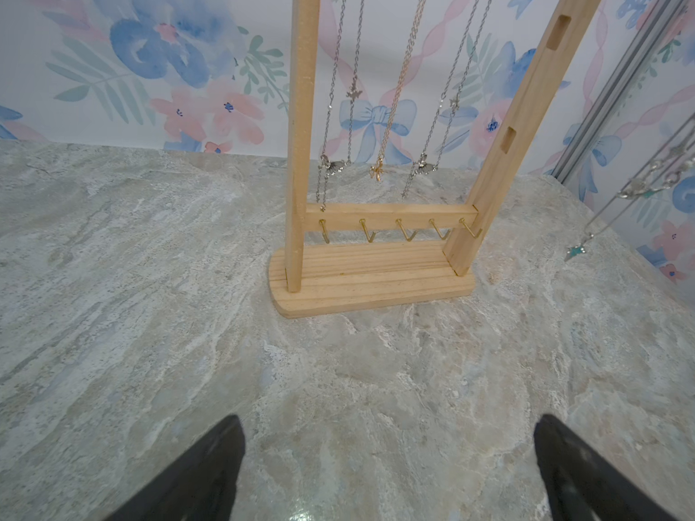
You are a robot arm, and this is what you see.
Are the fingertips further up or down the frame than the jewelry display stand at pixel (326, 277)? down
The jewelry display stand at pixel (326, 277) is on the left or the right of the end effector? left
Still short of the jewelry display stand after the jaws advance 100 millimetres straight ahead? yes
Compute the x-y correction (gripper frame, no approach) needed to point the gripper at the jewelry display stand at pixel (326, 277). left 72 millimetres and down 87 millimetres
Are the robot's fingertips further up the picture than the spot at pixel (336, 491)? yes
